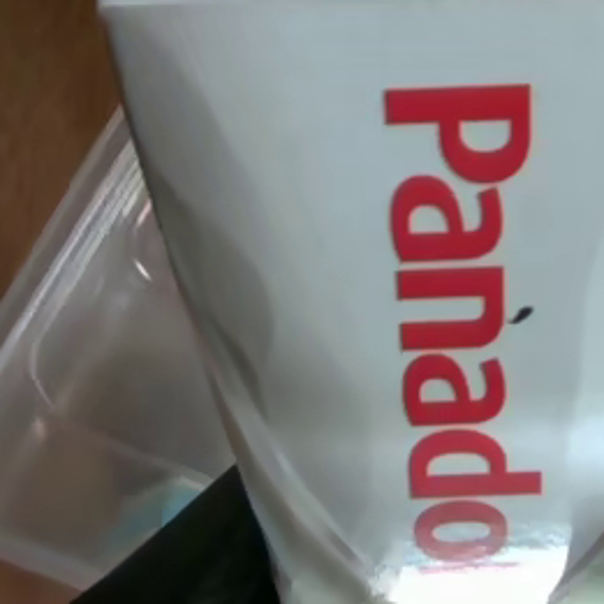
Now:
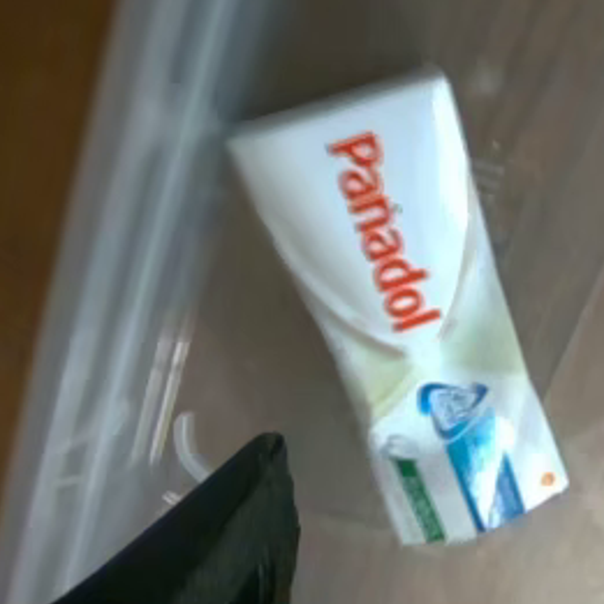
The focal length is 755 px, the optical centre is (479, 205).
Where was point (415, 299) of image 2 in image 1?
moved
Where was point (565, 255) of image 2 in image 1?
hidden
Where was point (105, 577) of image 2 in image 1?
on the gripper
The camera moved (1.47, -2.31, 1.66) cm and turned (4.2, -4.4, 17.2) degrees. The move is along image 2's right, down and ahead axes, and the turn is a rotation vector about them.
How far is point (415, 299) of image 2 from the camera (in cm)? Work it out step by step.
Match in image 1: it moved, so can't triangulate
Depth ≈ 17.9 cm
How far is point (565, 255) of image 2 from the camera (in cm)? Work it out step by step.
Match in image 1: hidden, so can't triangulate
Depth ≈ 22.2 cm
